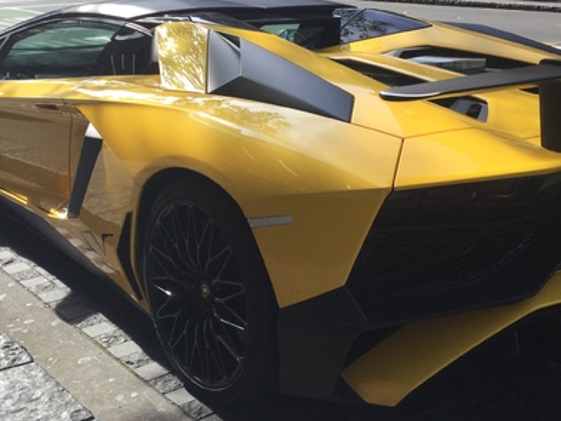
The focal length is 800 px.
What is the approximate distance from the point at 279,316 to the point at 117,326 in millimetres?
1353

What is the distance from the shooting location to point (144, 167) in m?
2.83

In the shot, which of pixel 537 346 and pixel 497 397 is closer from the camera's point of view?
pixel 537 346

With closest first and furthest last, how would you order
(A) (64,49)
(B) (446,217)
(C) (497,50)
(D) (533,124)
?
(B) (446,217), (D) (533,124), (C) (497,50), (A) (64,49)

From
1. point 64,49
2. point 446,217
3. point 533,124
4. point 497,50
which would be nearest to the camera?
point 446,217

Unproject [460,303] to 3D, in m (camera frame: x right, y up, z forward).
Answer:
(0.50, -0.26, 2.20)

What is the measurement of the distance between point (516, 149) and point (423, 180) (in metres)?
0.35

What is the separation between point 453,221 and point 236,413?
1124 mm

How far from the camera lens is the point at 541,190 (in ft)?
7.16

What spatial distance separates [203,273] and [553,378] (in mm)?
1382

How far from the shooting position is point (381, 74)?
10.6ft

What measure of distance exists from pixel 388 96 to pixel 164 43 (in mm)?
1212

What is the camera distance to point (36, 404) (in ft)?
9.42

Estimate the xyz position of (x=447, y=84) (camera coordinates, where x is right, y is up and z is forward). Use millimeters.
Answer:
(475, 358, 2244)

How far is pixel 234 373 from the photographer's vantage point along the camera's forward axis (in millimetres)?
2629

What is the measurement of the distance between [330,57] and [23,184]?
1.62m

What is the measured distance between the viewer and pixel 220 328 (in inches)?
105

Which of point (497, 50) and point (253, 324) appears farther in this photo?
point (497, 50)

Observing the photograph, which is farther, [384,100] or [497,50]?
[497,50]

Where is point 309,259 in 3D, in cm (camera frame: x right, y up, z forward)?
(8, -14, 225)

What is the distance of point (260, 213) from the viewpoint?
2355mm

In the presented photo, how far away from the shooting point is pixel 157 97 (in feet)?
9.55

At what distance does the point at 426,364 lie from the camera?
2.18 meters
